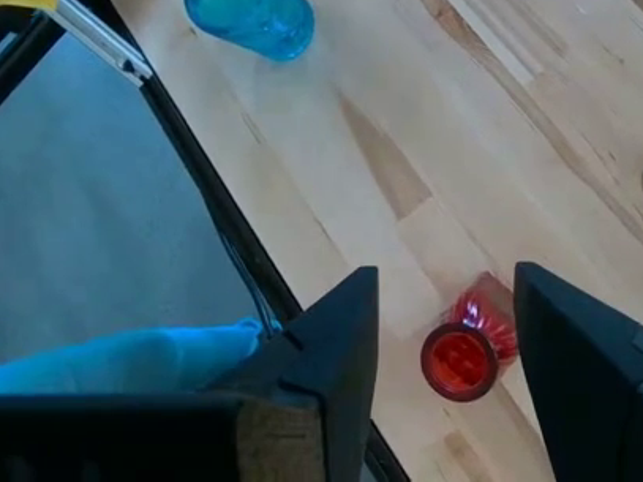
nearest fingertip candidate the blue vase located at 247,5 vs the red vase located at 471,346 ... The red vase.
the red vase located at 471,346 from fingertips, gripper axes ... 0.9 inches to the right / 3.8 inches down / 4.2 inches forward.
